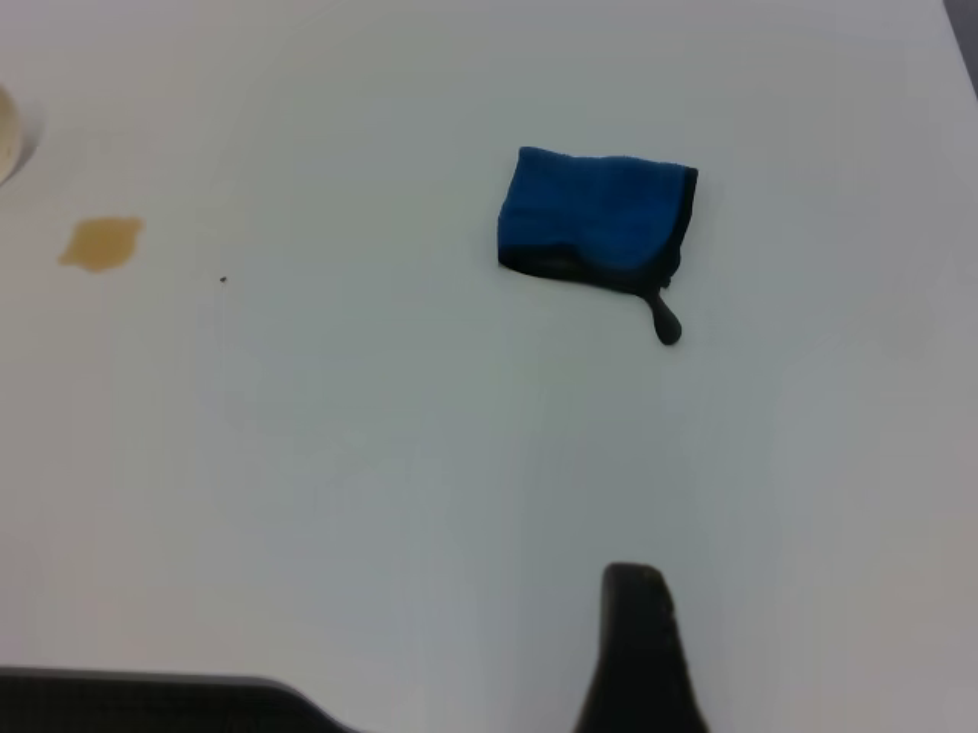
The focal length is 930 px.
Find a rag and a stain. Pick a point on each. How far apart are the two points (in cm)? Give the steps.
Rag: at (598, 214), depth: about 59.9 cm
Stain: at (101, 242), depth: about 60.5 cm
Gap across the image: about 32.1 cm
Depth gap = 60.5 - 59.9 = 0.6 cm
Total distance = sqrt(gap across the image^2 + depth gap^2) = sqrt(32.1^2 + 0.6^2) = 32.1 cm
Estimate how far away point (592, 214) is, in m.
0.60
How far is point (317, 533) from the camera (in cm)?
50.1
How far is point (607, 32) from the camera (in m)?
0.72
